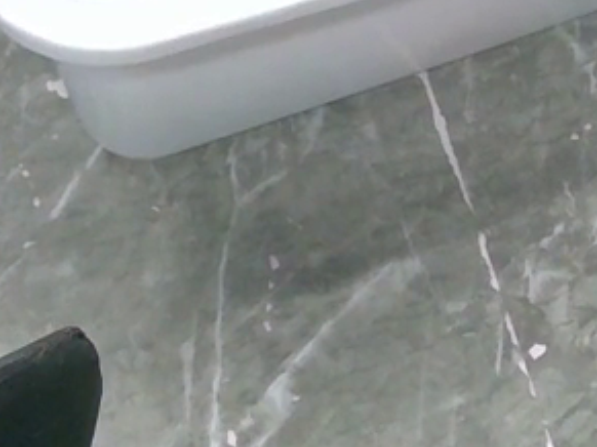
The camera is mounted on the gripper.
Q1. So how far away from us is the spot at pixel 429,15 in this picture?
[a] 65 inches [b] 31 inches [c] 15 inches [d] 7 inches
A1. [c]

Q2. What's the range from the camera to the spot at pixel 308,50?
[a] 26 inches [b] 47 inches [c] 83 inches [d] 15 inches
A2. [d]

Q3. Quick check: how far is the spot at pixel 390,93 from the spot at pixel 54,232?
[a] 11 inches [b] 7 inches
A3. [b]

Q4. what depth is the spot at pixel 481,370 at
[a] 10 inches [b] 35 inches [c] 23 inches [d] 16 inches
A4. [d]

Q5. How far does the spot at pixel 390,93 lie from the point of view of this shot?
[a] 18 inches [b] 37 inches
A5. [a]

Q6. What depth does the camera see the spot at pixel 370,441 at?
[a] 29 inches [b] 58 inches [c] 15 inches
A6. [c]

